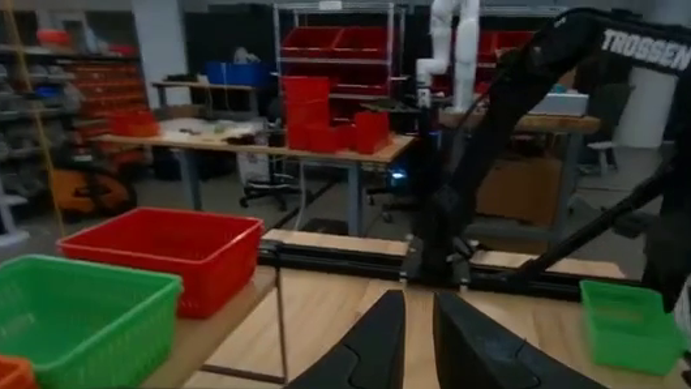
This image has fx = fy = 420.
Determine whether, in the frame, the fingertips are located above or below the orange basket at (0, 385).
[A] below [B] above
B
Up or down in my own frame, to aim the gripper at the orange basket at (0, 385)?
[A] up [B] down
B
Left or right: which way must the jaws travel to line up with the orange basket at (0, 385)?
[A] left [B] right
A
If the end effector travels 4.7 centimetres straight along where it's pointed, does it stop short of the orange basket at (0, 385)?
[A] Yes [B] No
A
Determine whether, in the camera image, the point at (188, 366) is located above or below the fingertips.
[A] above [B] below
B
